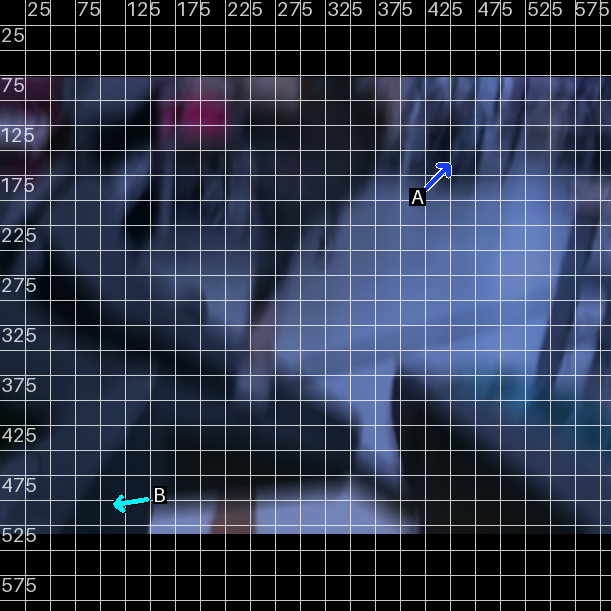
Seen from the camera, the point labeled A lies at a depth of 5.36 meters.
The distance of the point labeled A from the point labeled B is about 5.52 meters.
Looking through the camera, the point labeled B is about 0.07 meters away.
